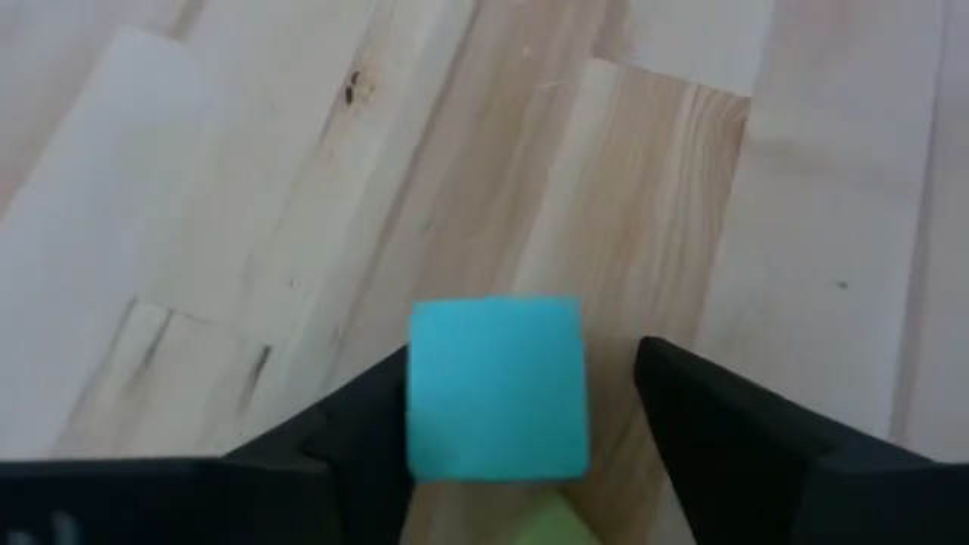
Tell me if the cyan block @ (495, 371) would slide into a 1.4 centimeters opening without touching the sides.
No.
